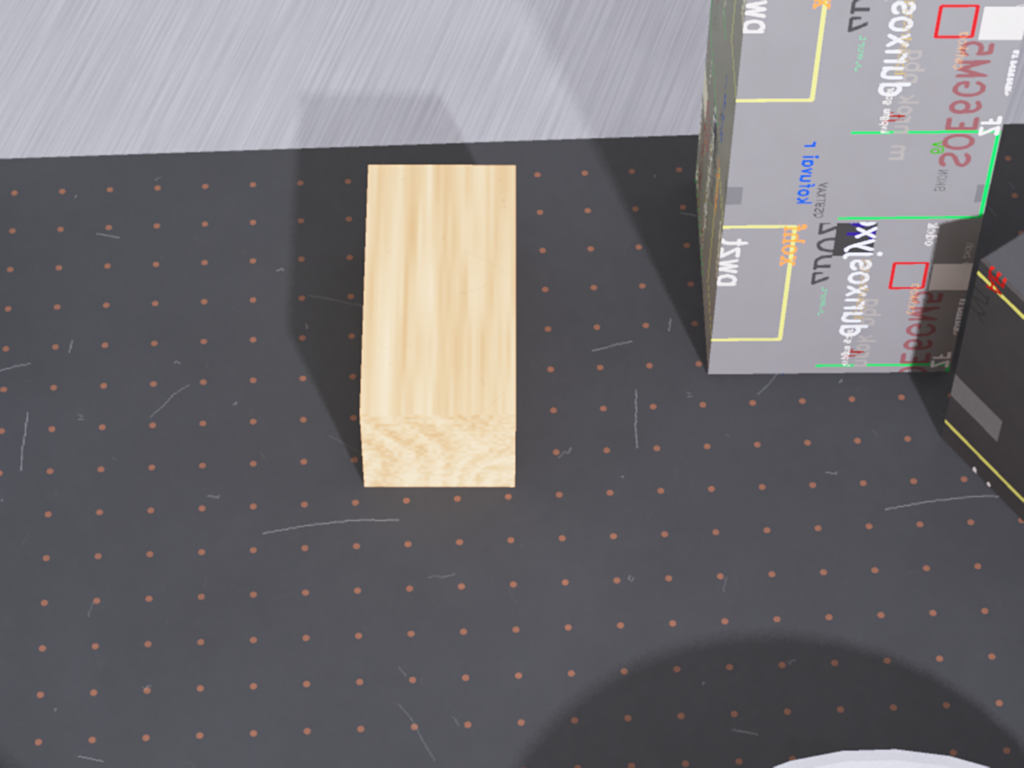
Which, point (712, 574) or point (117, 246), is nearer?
point (712, 574)

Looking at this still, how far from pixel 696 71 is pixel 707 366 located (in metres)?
0.112

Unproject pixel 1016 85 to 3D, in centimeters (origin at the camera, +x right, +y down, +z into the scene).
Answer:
(15.7, -9.3, 95.5)

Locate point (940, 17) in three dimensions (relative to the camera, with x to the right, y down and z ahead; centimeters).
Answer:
(10.7, -9.1, 76.3)

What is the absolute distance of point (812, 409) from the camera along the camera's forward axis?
88.5 centimetres

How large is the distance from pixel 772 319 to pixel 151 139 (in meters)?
0.206

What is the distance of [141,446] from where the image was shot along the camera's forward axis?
2.877 feet

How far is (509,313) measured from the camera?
859 millimetres

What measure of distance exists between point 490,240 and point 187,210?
106 mm

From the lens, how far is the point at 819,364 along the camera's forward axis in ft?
2.914

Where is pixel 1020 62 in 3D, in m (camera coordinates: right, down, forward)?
(0.159, -0.101, 0.960)

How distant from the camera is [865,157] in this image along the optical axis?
80.9cm

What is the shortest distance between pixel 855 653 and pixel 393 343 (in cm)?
15.4

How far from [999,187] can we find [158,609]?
28.8cm

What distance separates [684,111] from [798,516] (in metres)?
0.150

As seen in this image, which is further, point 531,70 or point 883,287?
point 531,70

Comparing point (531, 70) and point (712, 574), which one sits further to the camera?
point (531, 70)

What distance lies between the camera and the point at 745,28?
0.766 metres

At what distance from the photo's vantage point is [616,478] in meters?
0.872

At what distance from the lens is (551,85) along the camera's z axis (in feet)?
3.130

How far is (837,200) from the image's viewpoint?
824 mm
